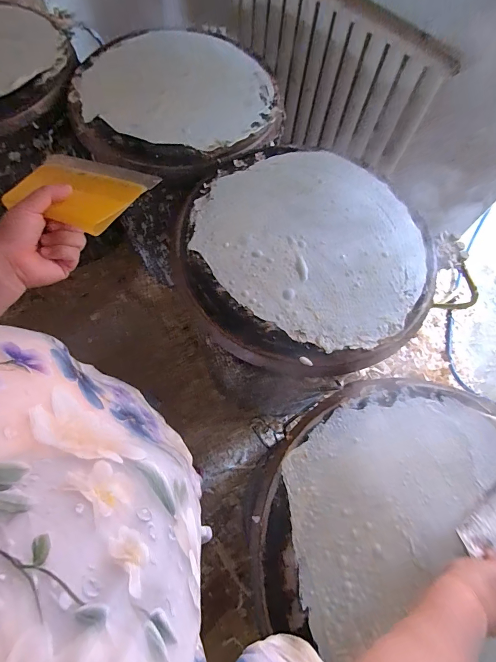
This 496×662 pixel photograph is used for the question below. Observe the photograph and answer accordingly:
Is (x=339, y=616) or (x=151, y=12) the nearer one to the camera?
(x=339, y=616)

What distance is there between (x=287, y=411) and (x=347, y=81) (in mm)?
1175

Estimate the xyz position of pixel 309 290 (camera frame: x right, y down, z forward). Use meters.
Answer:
(0.128, -0.082, 0.706)

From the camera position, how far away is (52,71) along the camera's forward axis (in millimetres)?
929

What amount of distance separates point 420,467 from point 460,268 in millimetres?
533

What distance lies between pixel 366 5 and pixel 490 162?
0.571 m

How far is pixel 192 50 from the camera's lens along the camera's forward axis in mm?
954

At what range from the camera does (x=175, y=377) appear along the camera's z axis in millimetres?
1381

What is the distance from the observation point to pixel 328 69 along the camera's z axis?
119.1cm

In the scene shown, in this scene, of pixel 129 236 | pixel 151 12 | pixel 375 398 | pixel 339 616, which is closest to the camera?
pixel 339 616

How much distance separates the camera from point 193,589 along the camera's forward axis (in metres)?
0.245

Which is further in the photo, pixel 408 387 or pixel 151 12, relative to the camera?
pixel 151 12

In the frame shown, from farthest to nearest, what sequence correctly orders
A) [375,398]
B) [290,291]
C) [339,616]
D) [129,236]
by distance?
[129,236] > [290,291] > [375,398] > [339,616]

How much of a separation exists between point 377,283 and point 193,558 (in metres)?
0.611

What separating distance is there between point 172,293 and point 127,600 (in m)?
1.312

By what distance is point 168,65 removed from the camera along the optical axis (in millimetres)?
915

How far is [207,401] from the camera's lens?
1334 mm

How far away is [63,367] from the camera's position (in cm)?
29.9

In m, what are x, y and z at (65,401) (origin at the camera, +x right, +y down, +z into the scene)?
(-0.146, 0.056, 0.274)

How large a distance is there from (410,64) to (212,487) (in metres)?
1.480

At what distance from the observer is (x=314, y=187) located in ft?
2.548

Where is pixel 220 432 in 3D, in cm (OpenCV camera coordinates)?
(-10.4, 38.7, 130.4)

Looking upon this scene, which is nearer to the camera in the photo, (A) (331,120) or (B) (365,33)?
(B) (365,33)
